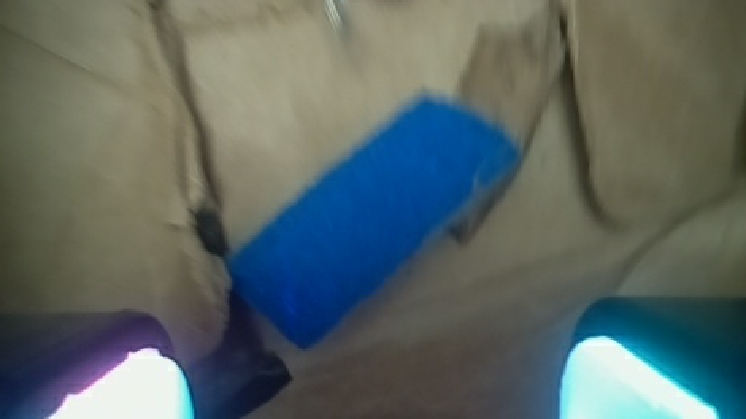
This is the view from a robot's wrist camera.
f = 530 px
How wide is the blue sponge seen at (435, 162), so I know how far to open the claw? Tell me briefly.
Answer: Maybe 2.6 cm.
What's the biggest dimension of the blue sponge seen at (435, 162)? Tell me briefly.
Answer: Roughly 6.5 cm at its longest.
